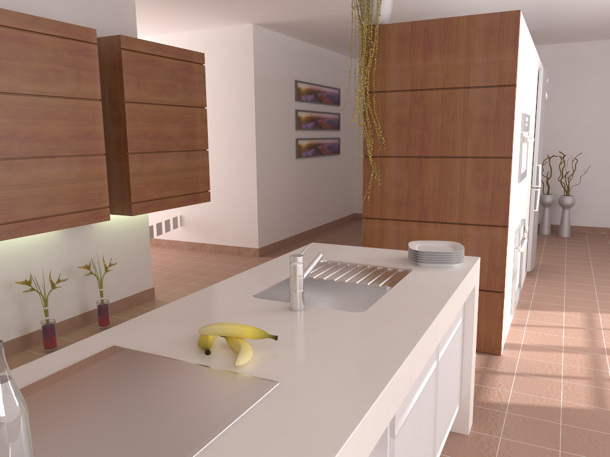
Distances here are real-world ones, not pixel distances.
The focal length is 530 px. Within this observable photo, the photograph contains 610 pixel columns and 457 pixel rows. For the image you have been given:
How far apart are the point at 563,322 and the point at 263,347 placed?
10.3ft

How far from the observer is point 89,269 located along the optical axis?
3.62 meters

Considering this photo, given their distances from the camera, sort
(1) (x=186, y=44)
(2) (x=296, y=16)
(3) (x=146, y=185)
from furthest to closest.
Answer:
(1) (x=186, y=44) > (2) (x=296, y=16) > (3) (x=146, y=185)

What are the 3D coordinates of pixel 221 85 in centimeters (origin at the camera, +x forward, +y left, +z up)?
(580, 92, 157)

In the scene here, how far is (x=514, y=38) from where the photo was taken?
2.91 m

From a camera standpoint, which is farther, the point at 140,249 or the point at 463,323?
the point at 140,249

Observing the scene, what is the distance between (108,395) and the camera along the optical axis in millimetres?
1100

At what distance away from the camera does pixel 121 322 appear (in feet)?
12.7

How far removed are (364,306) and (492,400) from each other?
1183 mm

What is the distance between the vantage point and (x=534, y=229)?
195 inches

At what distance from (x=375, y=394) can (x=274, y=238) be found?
203 inches

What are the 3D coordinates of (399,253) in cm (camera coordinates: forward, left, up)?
(241, -43, -12)

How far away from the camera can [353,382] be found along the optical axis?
1154mm

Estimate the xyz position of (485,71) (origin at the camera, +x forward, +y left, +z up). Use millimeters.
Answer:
(3000, -1027, 895)

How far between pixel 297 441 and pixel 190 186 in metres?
3.45

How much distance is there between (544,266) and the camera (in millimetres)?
5365

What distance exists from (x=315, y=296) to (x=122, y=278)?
2523 millimetres

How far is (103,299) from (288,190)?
3.15m

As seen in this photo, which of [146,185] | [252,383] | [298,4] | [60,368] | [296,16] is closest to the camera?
[252,383]

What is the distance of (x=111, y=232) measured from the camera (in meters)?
3.97

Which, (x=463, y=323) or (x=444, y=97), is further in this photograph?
(x=444, y=97)

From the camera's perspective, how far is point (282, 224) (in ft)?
21.0

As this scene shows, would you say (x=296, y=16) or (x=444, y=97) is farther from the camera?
(x=296, y=16)
